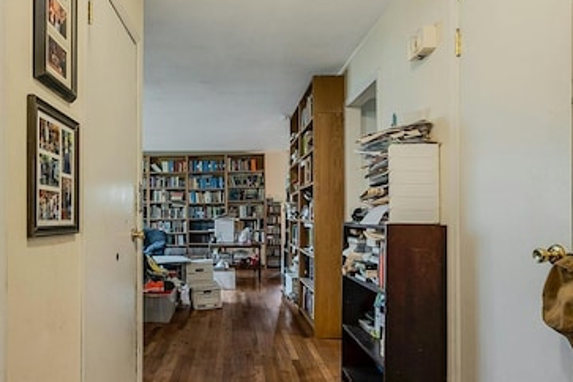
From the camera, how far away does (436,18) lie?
2.21 meters

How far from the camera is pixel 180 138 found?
277 inches

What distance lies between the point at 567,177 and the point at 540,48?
1.39ft

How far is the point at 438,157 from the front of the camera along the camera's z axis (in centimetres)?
215

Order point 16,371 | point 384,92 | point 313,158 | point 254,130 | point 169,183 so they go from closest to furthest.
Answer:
point 16,371, point 384,92, point 313,158, point 254,130, point 169,183

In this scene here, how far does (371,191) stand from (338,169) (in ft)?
4.91

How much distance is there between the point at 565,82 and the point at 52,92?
148 centimetres

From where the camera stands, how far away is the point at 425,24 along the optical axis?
2319mm

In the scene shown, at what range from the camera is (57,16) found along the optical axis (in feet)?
3.87

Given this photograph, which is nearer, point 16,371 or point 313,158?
point 16,371

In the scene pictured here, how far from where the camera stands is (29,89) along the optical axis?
1023 mm

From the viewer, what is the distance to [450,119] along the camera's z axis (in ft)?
6.74

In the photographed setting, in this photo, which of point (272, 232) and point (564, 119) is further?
point (272, 232)

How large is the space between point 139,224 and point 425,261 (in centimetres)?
141

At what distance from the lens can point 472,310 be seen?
73.8 inches

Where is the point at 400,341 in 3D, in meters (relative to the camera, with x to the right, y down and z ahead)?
(0.48, 0.67, 1.99)

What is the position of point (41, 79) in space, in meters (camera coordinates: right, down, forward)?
(-0.66, -0.30, 1.09)

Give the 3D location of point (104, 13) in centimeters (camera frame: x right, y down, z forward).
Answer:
(-74, -71, 169)

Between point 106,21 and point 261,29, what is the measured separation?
1515mm

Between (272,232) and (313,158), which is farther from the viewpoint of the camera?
(272,232)

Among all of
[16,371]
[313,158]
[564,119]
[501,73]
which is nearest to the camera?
[16,371]

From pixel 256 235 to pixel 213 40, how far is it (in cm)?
573

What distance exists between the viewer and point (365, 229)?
256 cm
